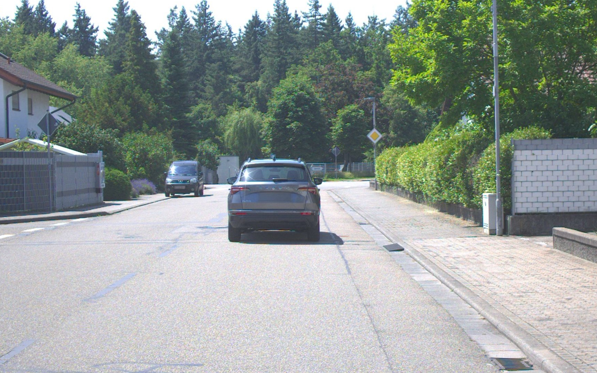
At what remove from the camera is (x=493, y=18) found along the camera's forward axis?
83.7ft

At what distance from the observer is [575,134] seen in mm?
25338

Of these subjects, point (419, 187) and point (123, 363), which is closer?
point (123, 363)

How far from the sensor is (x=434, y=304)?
12555 millimetres

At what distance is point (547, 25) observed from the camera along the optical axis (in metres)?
25.6

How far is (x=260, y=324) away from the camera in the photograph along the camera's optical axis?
11.0m

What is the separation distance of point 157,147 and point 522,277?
5280cm

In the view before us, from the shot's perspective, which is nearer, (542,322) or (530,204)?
(542,322)

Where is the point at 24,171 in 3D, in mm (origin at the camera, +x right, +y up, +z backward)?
(-8374, 458, -36019)

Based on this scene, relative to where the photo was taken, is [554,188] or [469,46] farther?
[469,46]

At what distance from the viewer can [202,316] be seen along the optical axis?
11.5 m

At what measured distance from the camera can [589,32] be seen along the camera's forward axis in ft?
84.1

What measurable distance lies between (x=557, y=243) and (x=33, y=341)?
40.2 feet

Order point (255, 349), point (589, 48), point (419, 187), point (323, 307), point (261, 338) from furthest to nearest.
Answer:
point (419, 187) → point (589, 48) → point (323, 307) → point (261, 338) → point (255, 349)

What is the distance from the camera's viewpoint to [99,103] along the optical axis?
7893cm

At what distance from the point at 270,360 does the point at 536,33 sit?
17400 mm

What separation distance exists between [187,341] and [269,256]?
8.83 metres

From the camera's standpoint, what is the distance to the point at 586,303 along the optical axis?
12143 millimetres

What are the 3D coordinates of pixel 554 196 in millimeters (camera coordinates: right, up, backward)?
(4930, -195, -22663)

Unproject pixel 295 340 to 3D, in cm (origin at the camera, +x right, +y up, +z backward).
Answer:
(-2, -130, -1001)

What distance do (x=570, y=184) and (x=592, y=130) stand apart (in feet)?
8.98

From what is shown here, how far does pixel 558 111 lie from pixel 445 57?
275cm

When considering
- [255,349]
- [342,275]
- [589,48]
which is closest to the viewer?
[255,349]
